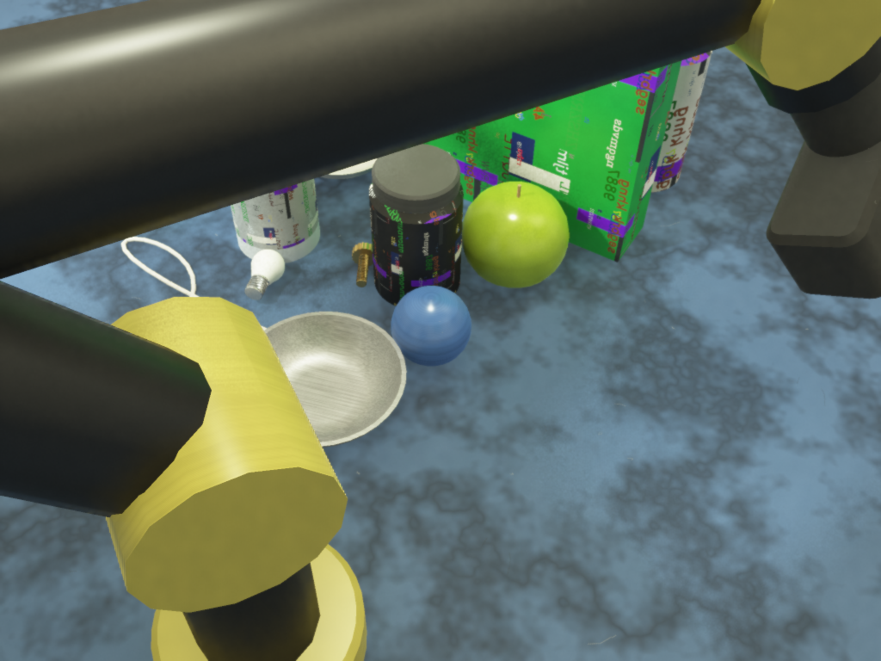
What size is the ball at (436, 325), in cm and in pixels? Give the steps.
Real span ≈ 5.2 cm
Opposite edges: (391, 325), (471, 325)
Span in the image = 471 - 391 = 80 px
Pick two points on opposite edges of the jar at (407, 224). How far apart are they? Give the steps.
Real span ≈ 6.2 cm
Opposite edges: (371, 227), (462, 221)
Span in the image = √((462 - 371)² + (227 - 221)²) = 91 px
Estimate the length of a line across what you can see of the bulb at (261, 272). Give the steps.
Real span ≈ 3.9 cm
Opposite edges: (244, 291), (279, 253)
Span in the image = √((279 - 244)² + (291 - 253)²) = 52 px
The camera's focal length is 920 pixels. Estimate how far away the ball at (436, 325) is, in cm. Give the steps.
Distance = focal length × real span / span in the image = 920 × 5.2 / 80 = 59.8 cm
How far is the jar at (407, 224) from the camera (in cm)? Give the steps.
Distance = focal length × real span / span in the image = 920 × 6.2 / 91 = 62.7 cm
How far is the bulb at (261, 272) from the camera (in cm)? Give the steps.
Distance = focal length × real span / span in the image = 920 × 3.9 / 52 = 69.0 cm
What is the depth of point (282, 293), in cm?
68.1
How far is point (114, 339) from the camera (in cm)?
30.7
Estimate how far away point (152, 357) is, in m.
0.32
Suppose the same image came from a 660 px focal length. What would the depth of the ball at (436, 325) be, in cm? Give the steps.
Distance = focal length × real span / span in the image = 660 × 5.2 / 80 = 42.9 cm
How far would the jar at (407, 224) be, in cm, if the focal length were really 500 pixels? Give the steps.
Distance = focal length × real span / span in the image = 500 × 6.2 / 91 = 34.1 cm
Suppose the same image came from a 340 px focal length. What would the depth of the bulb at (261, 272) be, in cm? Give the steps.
Distance = focal length × real span / span in the image = 340 × 3.9 / 52 = 25.5 cm
